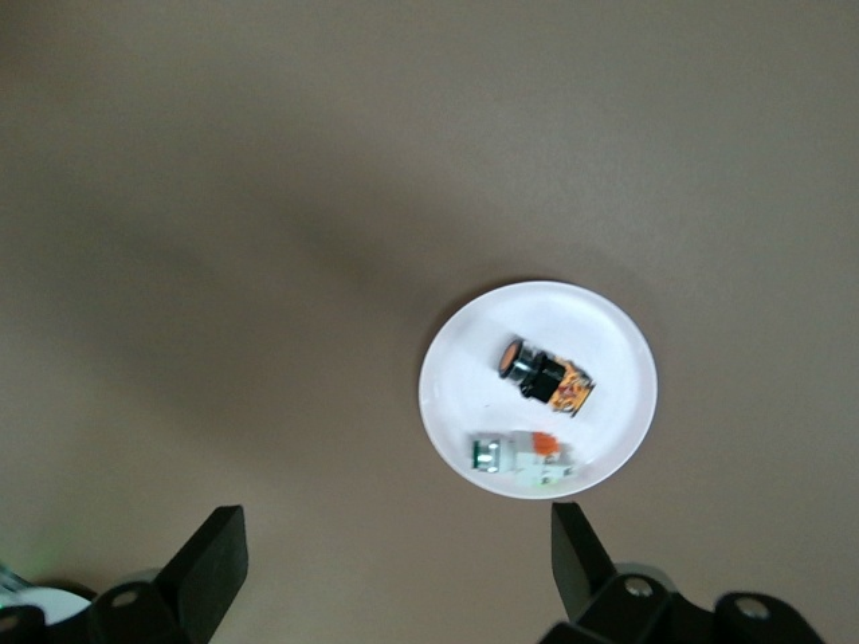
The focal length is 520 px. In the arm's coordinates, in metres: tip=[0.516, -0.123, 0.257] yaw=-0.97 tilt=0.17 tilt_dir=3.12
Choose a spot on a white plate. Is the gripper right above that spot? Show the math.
White plate: at (463, 396)
Going straight down, the gripper lands at: (448, 318)
Offset right in the image: about 0.012 m
Offset up in the image: about -0.065 m
Image right, in the arm's axes = (cos(yaw), sin(yaw)) = (cos(-0.97), sin(-0.97)) = (0.565, -0.825)
Image up, in the arm's axes = (-sin(yaw), cos(yaw)) = (0.825, 0.565)
Move = offset right * image right + offset up * image up = 0.012 * (0.565, -0.825) + (-0.065) * (0.825, 0.565) = (-0.047, -0.047) m
Goal = tip + move = (0.516, -0.123) + (-0.047, -0.047) = (0.469, -0.170) m
Distance to move = sqrt((-0.047)^2 + (-0.047)^2) = 0.066 m
Lined up (within 0.02 m)? 0.066 >= 0.02, so no
